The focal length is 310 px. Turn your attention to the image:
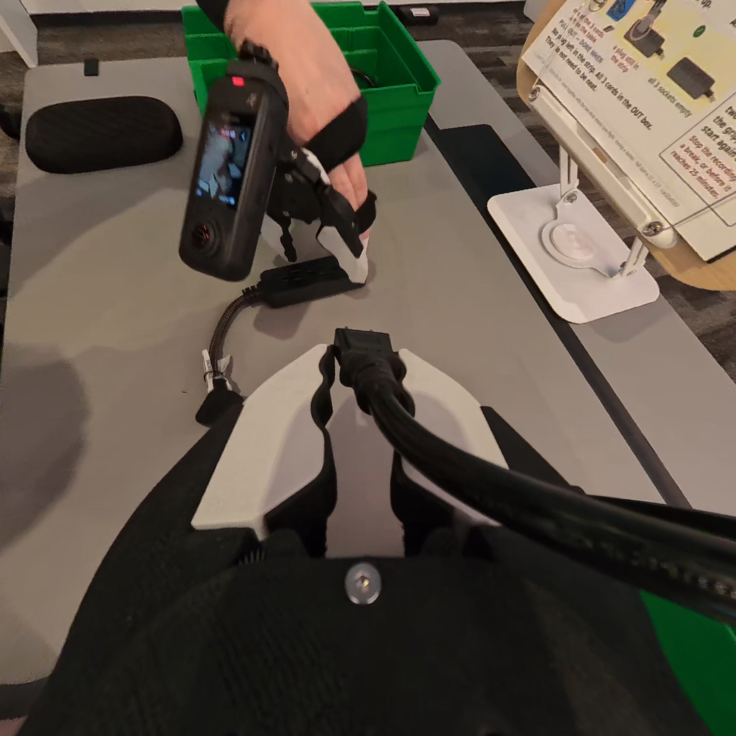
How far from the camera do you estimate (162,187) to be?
1.348 feet

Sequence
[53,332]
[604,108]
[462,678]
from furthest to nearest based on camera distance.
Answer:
[53,332], [604,108], [462,678]

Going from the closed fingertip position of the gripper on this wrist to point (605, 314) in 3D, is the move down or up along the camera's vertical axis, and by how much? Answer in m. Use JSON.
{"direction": "up", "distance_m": 0.061}

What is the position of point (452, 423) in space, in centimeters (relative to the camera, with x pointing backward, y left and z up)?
(-8.8, -2.4, -1.6)

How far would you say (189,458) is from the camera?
0.08 meters

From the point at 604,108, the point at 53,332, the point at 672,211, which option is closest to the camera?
the point at 672,211

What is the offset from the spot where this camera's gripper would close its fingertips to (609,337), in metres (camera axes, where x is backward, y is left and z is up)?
(-0.234, -0.298, 0.032)

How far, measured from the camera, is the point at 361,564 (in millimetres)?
53

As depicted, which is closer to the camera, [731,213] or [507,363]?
[731,213]

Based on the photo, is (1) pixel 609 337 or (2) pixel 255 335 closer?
(2) pixel 255 335

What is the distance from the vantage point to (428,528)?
0.234 ft

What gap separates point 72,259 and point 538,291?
0.56 metres

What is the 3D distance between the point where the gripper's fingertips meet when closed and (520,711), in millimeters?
119

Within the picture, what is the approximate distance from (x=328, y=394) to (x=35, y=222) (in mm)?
504

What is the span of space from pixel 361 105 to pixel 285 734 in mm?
312

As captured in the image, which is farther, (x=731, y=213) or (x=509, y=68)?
(x=509, y=68)

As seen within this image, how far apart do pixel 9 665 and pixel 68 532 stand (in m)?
0.08

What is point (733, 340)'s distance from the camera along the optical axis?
1315 millimetres

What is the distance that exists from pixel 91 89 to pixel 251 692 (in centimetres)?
76.3

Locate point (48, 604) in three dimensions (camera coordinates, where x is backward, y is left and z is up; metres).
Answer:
(-0.235, 0.243, -0.179)

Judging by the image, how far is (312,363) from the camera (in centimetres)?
11.6

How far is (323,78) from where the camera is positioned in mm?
217

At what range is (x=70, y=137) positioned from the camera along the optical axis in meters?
0.40

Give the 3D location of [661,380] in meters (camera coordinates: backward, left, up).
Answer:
(-0.362, -0.344, -0.015)

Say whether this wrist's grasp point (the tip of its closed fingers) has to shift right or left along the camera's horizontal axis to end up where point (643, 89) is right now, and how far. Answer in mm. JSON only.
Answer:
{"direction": "right", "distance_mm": 232}

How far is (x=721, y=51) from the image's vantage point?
22.3 cm

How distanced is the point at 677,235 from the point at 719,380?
0.24 metres
